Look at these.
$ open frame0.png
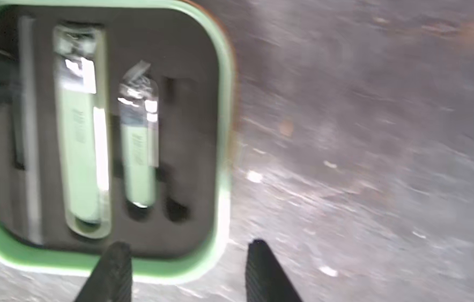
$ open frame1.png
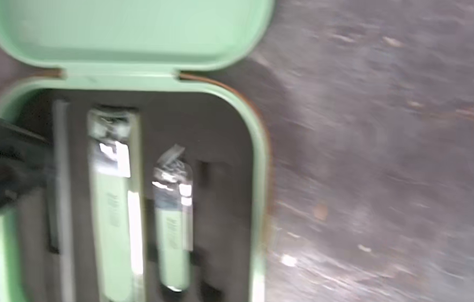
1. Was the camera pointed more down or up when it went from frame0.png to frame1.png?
Up.
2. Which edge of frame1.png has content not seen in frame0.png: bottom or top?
Top.
